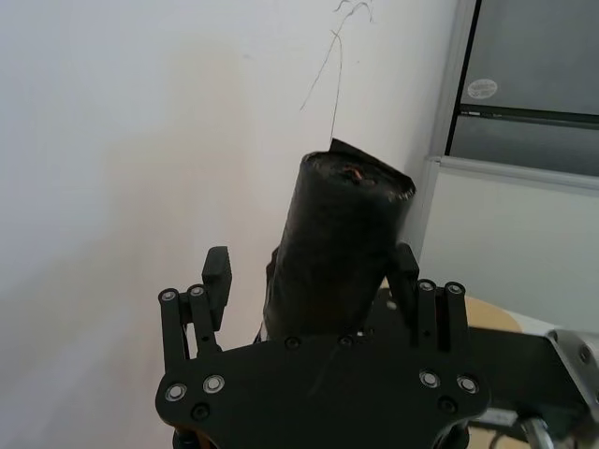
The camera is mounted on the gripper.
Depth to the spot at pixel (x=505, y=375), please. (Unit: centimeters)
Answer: 15.7 cm
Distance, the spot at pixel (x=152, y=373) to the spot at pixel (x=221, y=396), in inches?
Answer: 6.9 in
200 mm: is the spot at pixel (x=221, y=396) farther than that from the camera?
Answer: No
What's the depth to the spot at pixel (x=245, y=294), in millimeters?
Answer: 360 mm
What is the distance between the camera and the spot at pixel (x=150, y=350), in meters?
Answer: 0.248 m
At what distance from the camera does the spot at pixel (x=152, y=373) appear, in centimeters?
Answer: 25.3 cm
